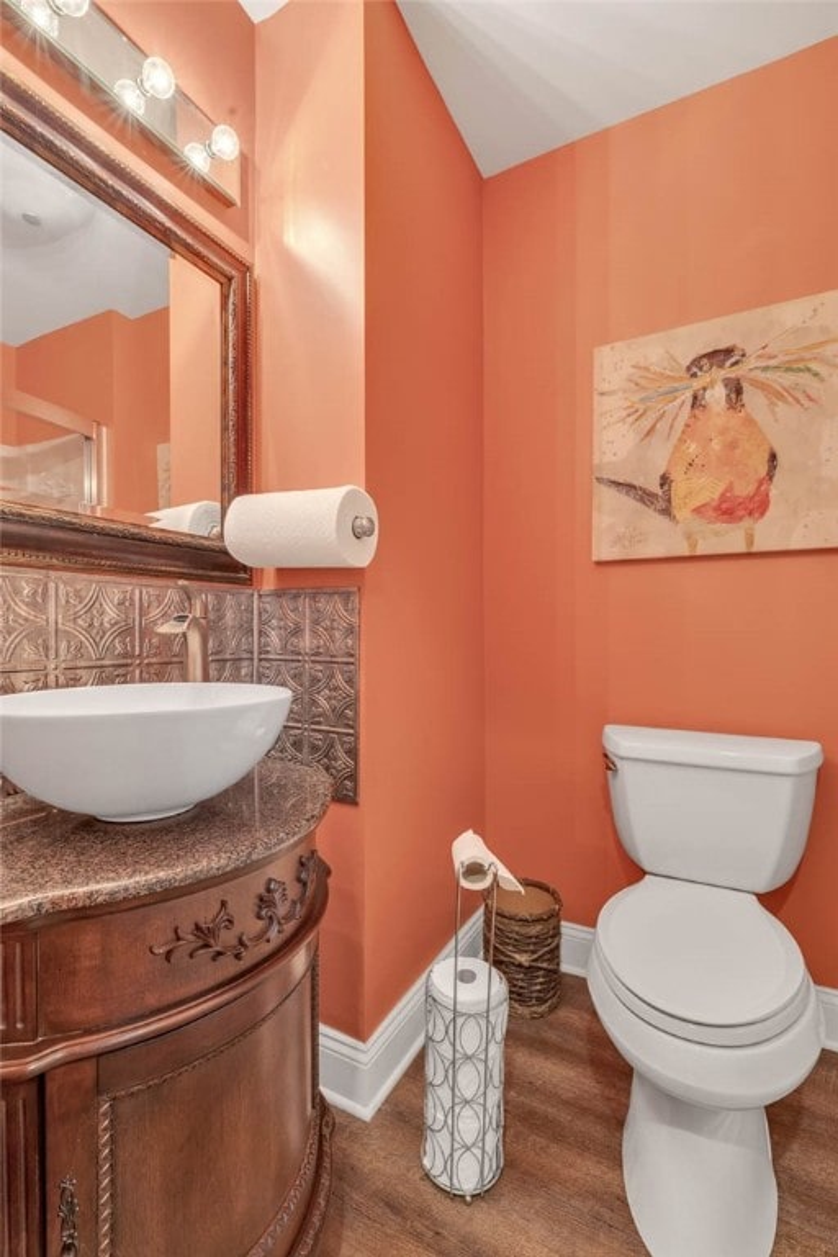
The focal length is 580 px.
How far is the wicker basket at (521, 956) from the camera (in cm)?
159.1
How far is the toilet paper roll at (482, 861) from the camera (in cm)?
107.3
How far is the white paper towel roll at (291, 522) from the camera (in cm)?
117.7
